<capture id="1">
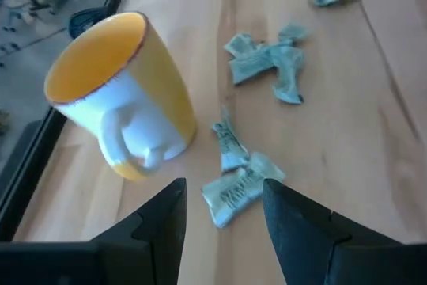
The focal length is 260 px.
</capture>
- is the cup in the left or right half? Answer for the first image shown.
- left
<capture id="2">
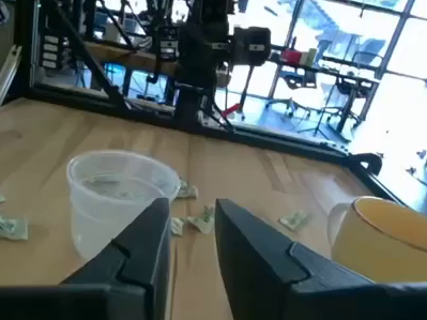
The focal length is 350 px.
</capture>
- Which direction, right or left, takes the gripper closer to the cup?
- right
